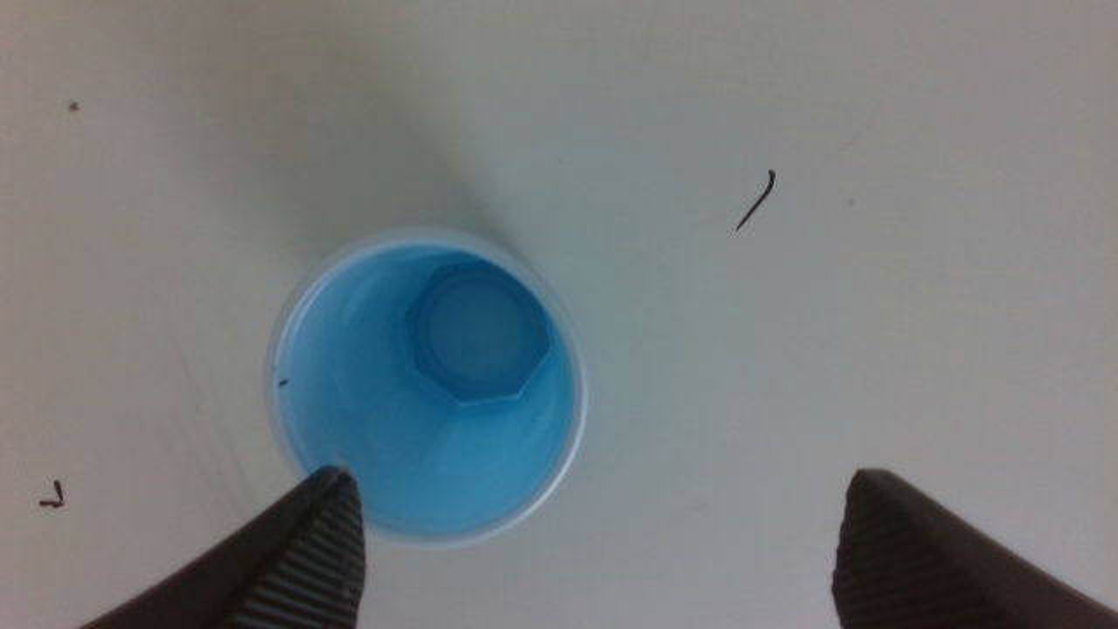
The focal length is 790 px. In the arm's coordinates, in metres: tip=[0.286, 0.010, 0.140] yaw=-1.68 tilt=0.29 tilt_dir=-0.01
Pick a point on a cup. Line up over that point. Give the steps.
Cup: at (428, 388)
Going straight down, the gripper lands at: (590, 393)
Offset right in the image ≈ -0.050 m
Offset up in the image ≈ 0.004 m
Image right, in the arm's axes = (cos(yaw), sin(yaw)) = (cos(-1.68), sin(-1.68)) = (-0.109, -0.994)
Image up, in the arm's axes = (-sin(yaw), cos(yaw)) = (0.994, -0.109)
Move = offset right * image right + offset up * image up = -0.050 * (-0.109, -0.994) + 0.004 * (0.994, -0.109) = (0.009, 0.049) m
Target = tip + move = (0.286, 0.010) + (0.009, 0.049) = (0.295, 0.059) m
Length of the move = sqrt(0.009^2 + 0.049^2) = 0.050 m
Already lined up (within 0.02 m)? 0.050 >= 0.02, so no
